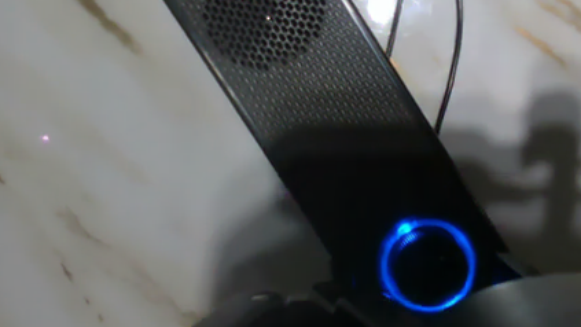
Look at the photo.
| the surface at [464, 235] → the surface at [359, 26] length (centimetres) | 8.8 |
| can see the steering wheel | 0. |
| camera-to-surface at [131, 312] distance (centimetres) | 31.4 |
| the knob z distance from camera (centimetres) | 23.4 |
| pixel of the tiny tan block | Not in frame. |
